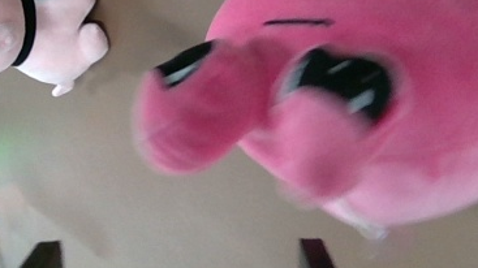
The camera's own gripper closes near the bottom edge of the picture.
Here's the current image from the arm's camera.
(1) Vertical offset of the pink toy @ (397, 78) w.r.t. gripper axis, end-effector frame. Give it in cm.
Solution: 5.7 centimeters up
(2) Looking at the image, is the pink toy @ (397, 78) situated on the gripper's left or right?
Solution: right
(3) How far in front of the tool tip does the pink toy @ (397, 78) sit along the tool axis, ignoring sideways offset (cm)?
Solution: 1.0 centimeters
